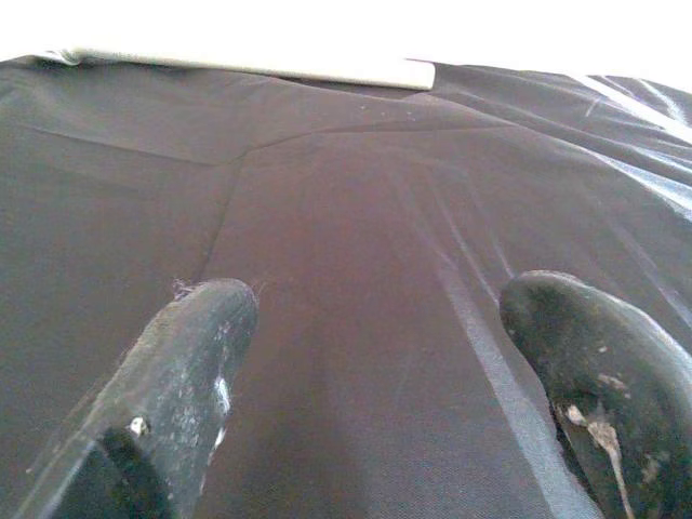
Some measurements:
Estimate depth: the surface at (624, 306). 0.074m
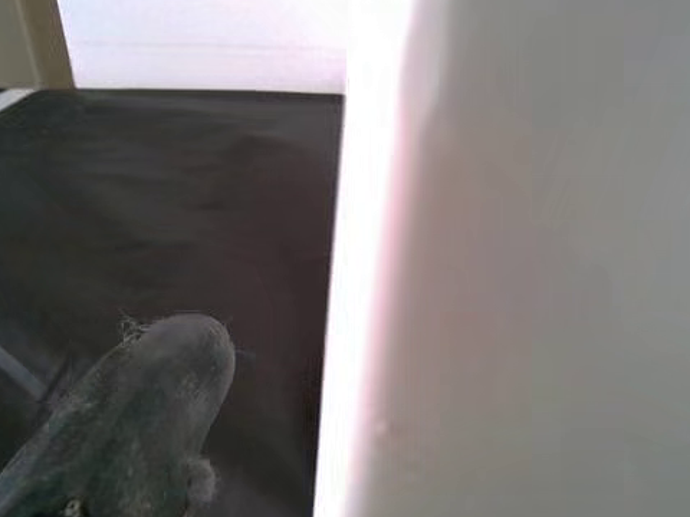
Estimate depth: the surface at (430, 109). 0.050m
